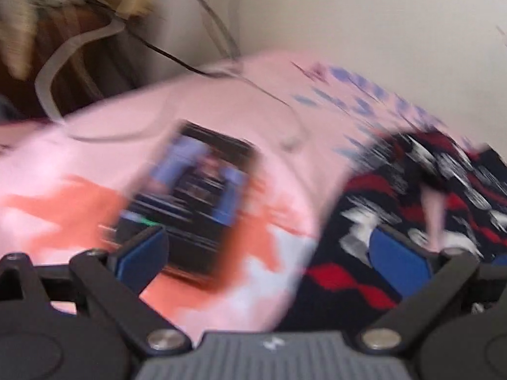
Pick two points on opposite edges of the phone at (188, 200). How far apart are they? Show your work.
True size ≈ 7.8 cm
Edges: (141, 182), (236, 219)
Apparent size = √((236 − 141)² + (219 − 182)²) = 102 px
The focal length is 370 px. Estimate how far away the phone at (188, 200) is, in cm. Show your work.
Depth = focal length × true size ÷ apparent size = 370 × 7.8 ÷ 102 = 28.3 cm
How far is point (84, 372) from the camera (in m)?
0.047
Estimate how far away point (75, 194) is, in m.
0.244
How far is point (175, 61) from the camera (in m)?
0.638
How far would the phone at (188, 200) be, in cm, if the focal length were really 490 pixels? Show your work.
Depth = focal length × true size ÷ apparent size = 490 × 7.8 ÷ 102 = 37.5 cm
